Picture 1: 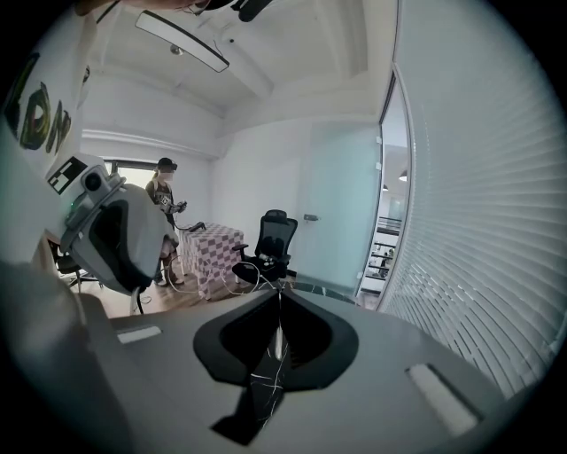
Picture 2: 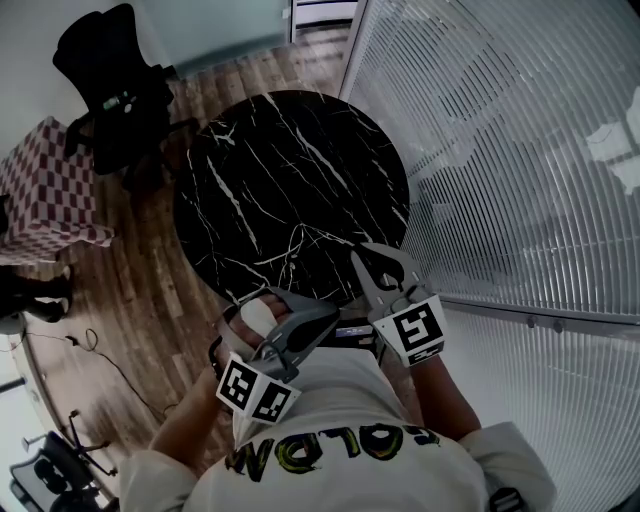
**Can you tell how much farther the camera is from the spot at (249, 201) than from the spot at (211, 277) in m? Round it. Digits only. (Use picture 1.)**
0.9

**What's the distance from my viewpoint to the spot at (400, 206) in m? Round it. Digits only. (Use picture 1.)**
2.5

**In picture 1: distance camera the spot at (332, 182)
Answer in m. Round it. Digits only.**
1.7

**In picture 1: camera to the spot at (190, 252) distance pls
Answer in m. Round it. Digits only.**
1.3

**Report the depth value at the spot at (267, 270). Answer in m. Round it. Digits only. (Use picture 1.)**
1.5

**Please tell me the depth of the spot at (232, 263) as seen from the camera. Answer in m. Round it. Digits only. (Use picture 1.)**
1.7

